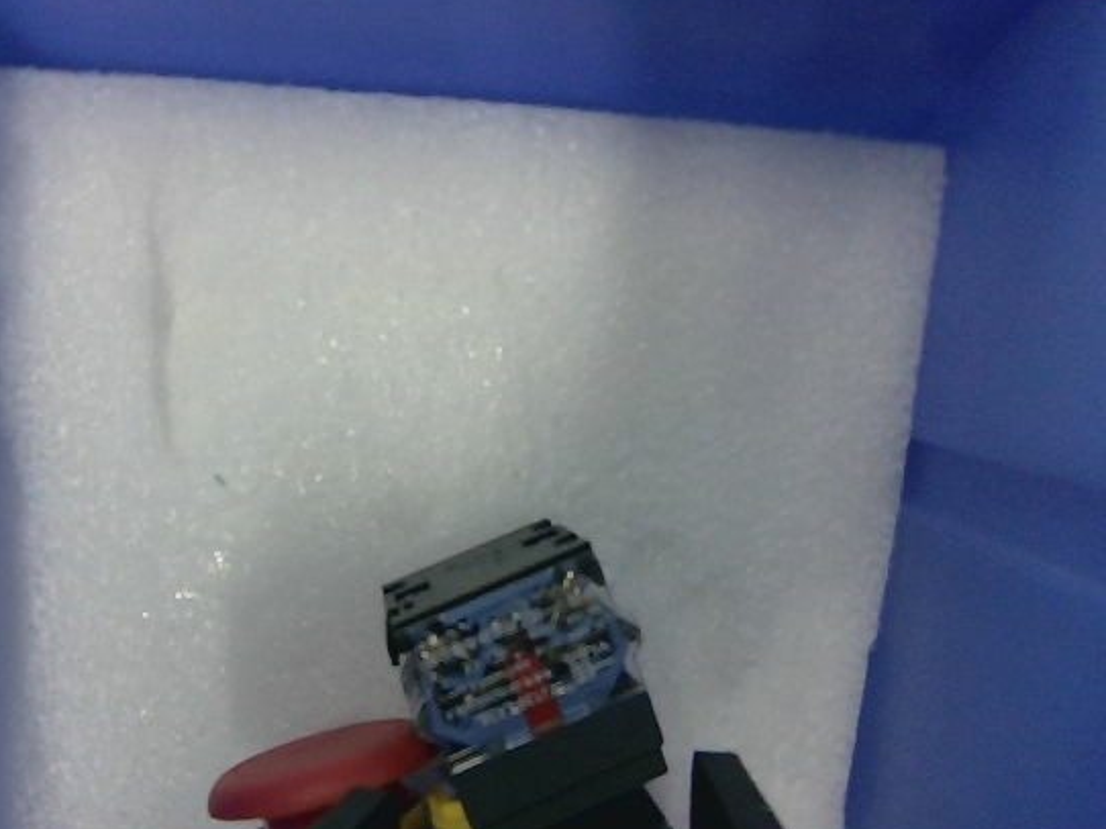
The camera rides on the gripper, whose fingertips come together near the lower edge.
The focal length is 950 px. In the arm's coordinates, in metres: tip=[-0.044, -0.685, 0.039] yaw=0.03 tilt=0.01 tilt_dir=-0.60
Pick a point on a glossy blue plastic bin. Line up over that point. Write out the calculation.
Glossy blue plastic bin: at (980, 772)
Where the gripper would land: (531, 808)
Offset right in the picture ≈ 0.080 m
Offset up in the picture ≈ 0.001 m
Picture right, in the arm's axes = (cos(yaw), sin(yaw)) = (cos(0.03), sin(0.03)) = (1.000, 0.030)
Picture up, in the arm's axes = (-sin(yaw), cos(yaw)) = (-0.030, 1.000)
Move = offset right · picture right + offset up · picture up = 0.080 · (1.000, 0.030) + 0.001 · (-0.030, 1.000) = (0.080, 0.003) m
Target = tip + move = (-0.044, -0.685) + (0.080, 0.003) = (0.036, -0.682) m
Length of the move = √(0.080² + 0.003²) = 0.080 m
Lined up before moving (within 0.02 m)? 0.080 ≥ 0.02, so no
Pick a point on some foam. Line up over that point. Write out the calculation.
Foam: at (286, 344)
Where the gripper would land: (531, 808)
Offset right in the picture ≈ -0.044 m
Offset up in the picture ≈ 0.079 m
Picture right, in the arm's axes = (cos(yaw), sin(yaw)) = (cos(0.03), sin(0.03)) = (1.000, 0.030)
Picture up, in the arm's axes = (-sin(yaw), cos(yaw)) = (-0.030, 1.000)
Move = offset right · picture right + offset up · picture up = -0.044 · (1.000, 0.030) + 0.079 · (-0.030, 1.000) = (-0.046, 0.078) m
Target = tip + move = (-0.044, -0.685) + (-0.046, 0.078) = (-0.090, -0.607) m
Length of the move = √((-0.046)² + 0.078²) = 0.091 m
Lined up before moving (within 0.02 m)? 0.091 ≥ 0.02, so no
